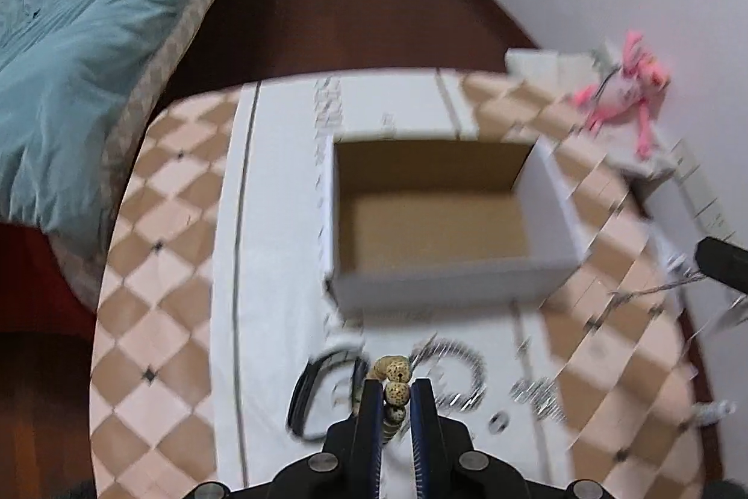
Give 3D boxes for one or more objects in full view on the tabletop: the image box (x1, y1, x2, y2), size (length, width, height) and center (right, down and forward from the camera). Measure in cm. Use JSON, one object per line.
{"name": "white cardboard box", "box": [323, 138, 587, 313], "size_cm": [18.3, 13.1, 6.8], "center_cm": [5.7, -2.4, 28.5]}

